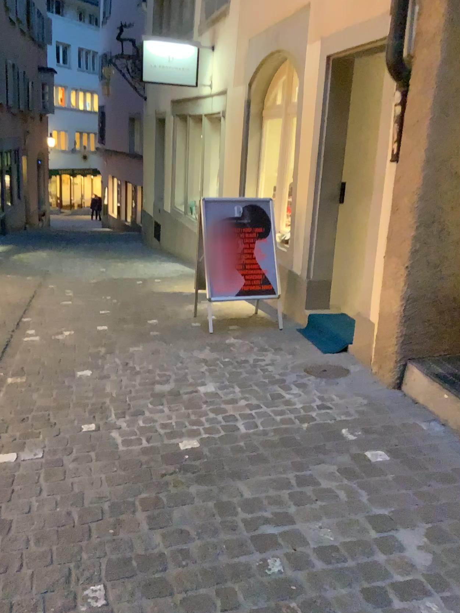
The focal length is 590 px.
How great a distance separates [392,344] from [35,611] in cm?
238

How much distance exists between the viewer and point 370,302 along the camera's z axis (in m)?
3.83

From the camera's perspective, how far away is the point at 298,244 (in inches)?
191

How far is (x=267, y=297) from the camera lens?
195 inches

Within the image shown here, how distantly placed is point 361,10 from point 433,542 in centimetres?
330

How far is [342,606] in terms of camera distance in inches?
71.3

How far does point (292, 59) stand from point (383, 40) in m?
1.54

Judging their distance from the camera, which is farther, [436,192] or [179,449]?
[436,192]

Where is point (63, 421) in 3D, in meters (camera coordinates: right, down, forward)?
(-0.86, 0.59, 3.03)

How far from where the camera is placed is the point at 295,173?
491 cm

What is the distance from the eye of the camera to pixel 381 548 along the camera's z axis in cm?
208

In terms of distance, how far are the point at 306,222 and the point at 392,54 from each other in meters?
1.72

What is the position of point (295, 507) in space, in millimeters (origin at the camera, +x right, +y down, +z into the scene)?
(257, 787, 2314)

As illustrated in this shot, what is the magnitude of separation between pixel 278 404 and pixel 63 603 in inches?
67.8

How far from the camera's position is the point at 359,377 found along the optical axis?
3.71 m

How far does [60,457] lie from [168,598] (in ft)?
3.38

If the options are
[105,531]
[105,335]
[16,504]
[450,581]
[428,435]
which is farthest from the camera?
[105,335]

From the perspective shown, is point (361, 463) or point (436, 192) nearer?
point (361, 463)

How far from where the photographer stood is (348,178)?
4.97 meters

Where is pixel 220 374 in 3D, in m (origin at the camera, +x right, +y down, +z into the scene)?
(-0.06, 0.43, 3.74)

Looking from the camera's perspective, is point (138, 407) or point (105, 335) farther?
point (105, 335)

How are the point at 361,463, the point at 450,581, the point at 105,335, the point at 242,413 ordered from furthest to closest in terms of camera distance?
the point at 105,335 → the point at 242,413 → the point at 361,463 → the point at 450,581

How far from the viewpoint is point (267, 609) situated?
5.86 feet
